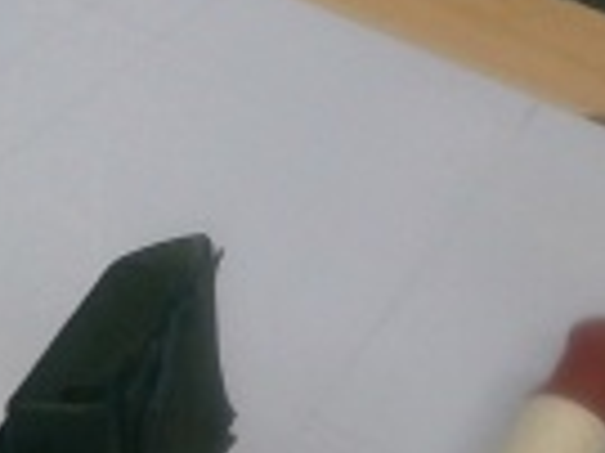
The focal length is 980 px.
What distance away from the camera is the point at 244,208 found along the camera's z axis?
28.4cm

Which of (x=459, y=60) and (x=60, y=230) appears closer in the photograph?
(x=60, y=230)

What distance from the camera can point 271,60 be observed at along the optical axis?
33.3 cm

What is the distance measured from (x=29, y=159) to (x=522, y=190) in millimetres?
147

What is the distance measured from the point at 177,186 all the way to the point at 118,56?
6.5 centimetres

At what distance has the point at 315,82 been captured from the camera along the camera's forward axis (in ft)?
1.073

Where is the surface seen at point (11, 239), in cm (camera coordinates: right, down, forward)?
(-7.8, 0.4, 26.9)

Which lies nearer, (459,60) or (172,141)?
(172,141)

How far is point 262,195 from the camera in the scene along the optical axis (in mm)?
288

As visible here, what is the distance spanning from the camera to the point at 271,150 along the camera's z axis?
0.991ft

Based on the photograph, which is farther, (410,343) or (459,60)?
(459,60)

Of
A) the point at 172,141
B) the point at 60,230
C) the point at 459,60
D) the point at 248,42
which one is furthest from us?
the point at 459,60

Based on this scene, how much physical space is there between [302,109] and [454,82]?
0.056 m

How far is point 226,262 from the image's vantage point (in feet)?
0.881

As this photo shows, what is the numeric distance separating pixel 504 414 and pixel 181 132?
0.132 m

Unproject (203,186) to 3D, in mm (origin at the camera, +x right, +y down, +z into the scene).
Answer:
(-28, -11, 288)

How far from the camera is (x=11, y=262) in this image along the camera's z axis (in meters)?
0.263

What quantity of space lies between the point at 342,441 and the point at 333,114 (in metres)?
0.122

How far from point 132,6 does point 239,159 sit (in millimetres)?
85

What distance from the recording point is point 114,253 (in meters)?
0.268

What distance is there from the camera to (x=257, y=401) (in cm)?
23.7

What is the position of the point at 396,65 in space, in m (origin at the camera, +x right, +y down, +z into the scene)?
(0.033, -0.055, 0.337)

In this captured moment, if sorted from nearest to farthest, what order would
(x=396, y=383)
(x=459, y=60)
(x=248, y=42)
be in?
(x=396, y=383)
(x=248, y=42)
(x=459, y=60)
